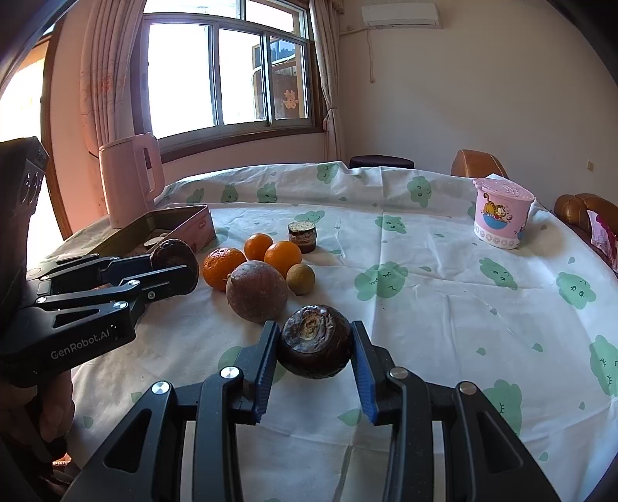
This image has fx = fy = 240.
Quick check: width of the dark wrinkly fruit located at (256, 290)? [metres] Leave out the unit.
0.047

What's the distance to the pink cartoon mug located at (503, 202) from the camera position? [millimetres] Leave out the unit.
231

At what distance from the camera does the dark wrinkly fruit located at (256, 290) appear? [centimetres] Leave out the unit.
16.2

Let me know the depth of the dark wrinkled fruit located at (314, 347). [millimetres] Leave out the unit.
99

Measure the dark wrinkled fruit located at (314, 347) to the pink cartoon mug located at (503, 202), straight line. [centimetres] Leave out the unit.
30.9

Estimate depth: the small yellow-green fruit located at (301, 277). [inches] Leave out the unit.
8.1

